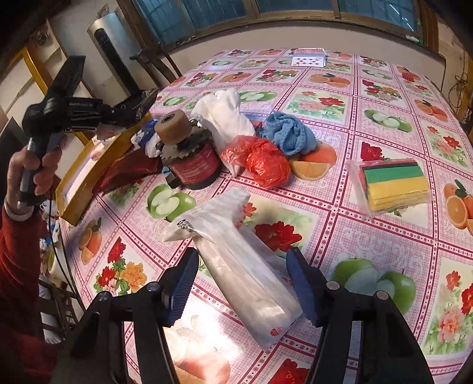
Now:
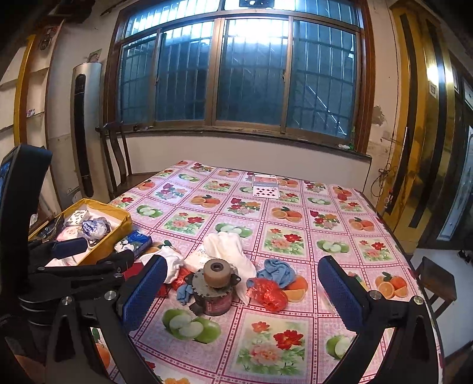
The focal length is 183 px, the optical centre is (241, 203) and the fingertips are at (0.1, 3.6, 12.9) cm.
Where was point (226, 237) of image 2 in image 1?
[220, 94]
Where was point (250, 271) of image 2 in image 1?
[244, 130]
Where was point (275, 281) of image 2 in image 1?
[277, 142]
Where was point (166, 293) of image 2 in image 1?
[157, 168]
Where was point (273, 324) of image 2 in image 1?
[262, 207]
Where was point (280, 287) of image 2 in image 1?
[287, 153]
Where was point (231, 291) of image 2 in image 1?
[207, 153]
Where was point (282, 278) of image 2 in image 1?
[287, 138]
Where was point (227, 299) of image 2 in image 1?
[197, 164]
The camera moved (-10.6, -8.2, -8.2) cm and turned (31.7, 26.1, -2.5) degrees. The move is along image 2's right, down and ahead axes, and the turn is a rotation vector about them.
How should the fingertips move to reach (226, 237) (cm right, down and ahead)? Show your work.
Same point in image 1: (220, 94)
Lens distortion: large, but it has little effect on this depth
Corrected for the turn = (220, 94) rotated by (-31.7, -26.1, 2.5) degrees = (136, 198)
Parallax in x = 136 - 226 = -90 px
Pixels from centre = 136 - 241 = -105 px
Depth = (focal length * move right - pixels from centre * move ahead) / parallax = (183 * (-10.6) - (-105) * (-8.2)) / (-90) = (-1939.8 - 861) / (-90) = -2800.8 / (-90) = 31.1 cm
Right of the camera = (x - centre x) * depth / focal length = (226 - 241) * 31.1 / 183 = -2.5 cm
Down from the camera = (y - centre y) * depth / focal length = (237 - 203) * 31.1 / 183 = 5.8 cm
From the fingertips = (right, down, depth) - fingertips = (-2.5, 5.8, 31.1) - (0.1, 3.6, 12.9) = (-2.6, 2.2, 18.2) cm
Would closing now pinch that exact spot? no
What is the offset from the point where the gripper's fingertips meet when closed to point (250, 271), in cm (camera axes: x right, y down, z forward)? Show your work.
Same point in image 1: (244, 130)
Lens distortion: small
Corrected for the turn = (244, 130) rotated by (-31.7, -26.1, 2.5) degrees = (156, 233)
Parallax in x = 156 - 250 = -94 px
Pixels from centre = 156 - 241 = -85 px
Depth = (focal length * move right - pixels from centre * move ahead) / parallax = (183 * (-10.6) - (-85) * (-8.2)) / (-94) = (-1939.8 - 697) / (-94) = -2636.8 / (-94) = 28.1 cm
Right of the camera ≈ 1.5 cm
Down from the camera ≈ 11.0 cm
From the fingertips = (right, down, depth) - fingertips = (1.5, 11.0, 28.1) - (0.1, 3.6, 12.9) = (1.4, 7.4, 15.2) cm
Would closing now pinch that exact spot? no
